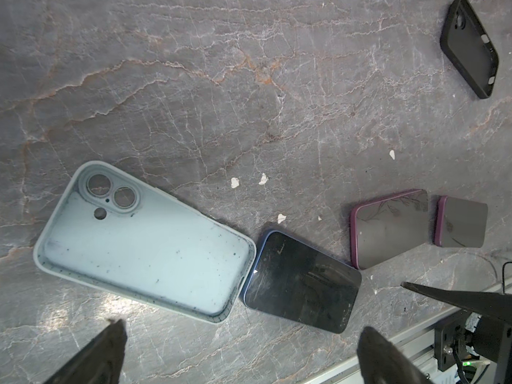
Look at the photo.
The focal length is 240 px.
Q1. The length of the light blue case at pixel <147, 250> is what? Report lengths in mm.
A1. Around 155 mm, longest side.

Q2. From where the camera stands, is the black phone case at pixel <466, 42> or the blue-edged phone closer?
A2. The blue-edged phone is the nearer one.

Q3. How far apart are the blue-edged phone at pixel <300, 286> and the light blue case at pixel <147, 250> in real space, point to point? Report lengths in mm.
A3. Roughly 152 mm.

